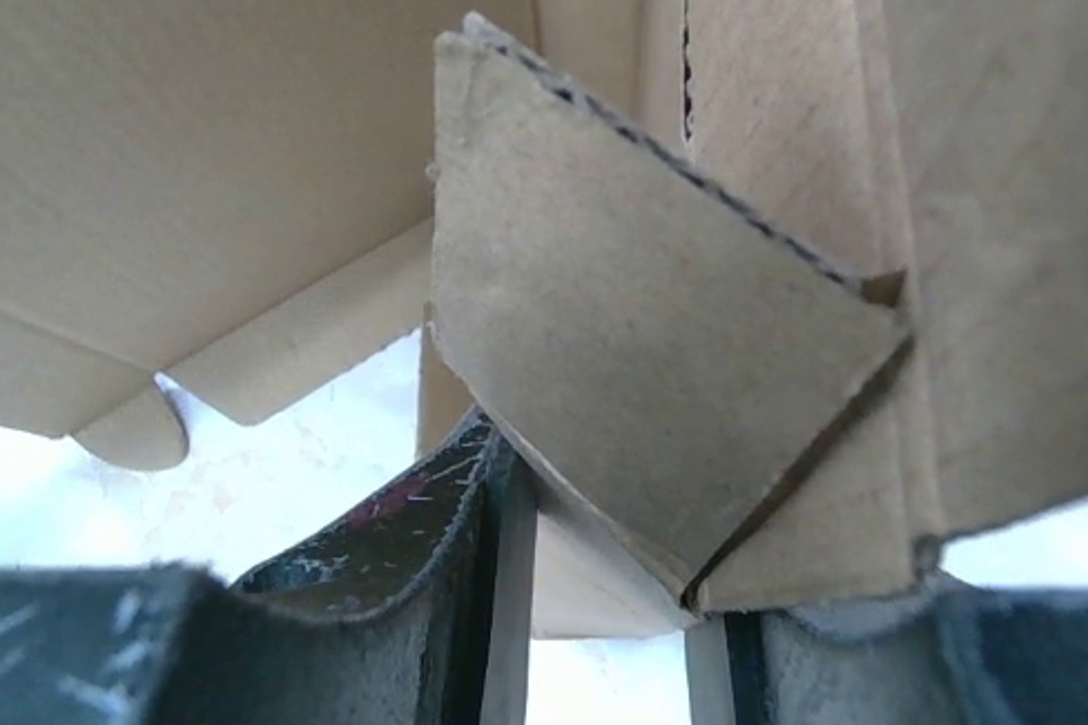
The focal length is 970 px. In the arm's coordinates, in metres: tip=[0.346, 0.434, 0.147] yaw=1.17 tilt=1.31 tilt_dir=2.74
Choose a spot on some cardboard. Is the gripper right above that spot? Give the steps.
Cardboard: pixel (667, 349)
Spot straight below the gripper: (613, 529)
Error right in the image ≈ 0.005 m
Error up in the image ≈ -0.021 m, after correcting for the viewing angle (in raw pixels, the point is above the landing spot)
Image right, in the arm's axes = (cos(yaw), sin(yaw)) = (cos(1.17), sin(1.17)) = (0.390, 0.921)
Image up, in the arm's axes = (-sin(yaw), cos(yaw)) = (-0.921, 0.390)
Move = error right × image right + error up × image up = 0.005 × (0.390, 0.921) + (-0.021) × (-0.921, 0.390) = (0.021, -0.004) m
Goal = tip + move = (0.346, 0.434) + (0.021, -0.004) = (0.367, 0.430) m
Distance to move = √(0.021² + (-0.004)²) = 0.021 m
Lined up (within 0.02 m)? 0.021 ≥ 0.02, so no
